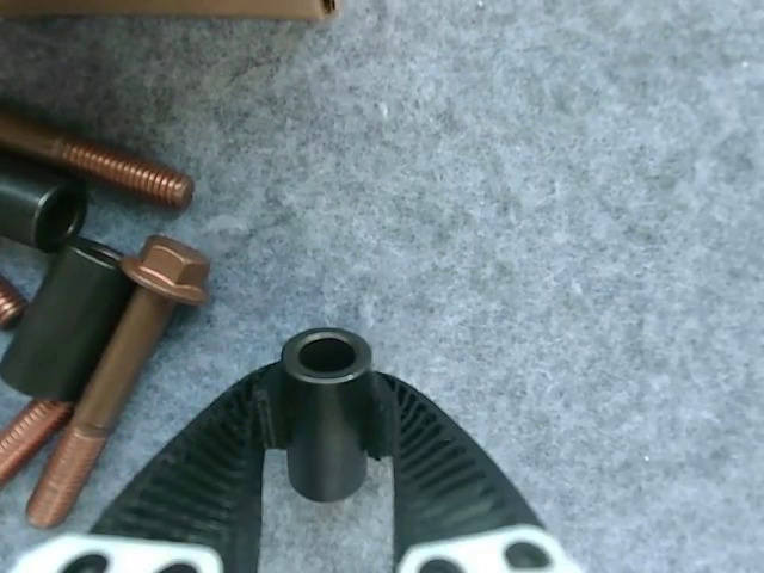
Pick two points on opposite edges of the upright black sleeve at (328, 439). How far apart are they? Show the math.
Physical span ≈ 3.8 cm
Edge pixels: (303, 332), (343, 498)
Apparent span = √((343 - 303)² + (498 - 332)²) = 171 px
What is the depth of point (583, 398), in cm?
13.1
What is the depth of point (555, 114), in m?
0.126
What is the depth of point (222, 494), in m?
0.087
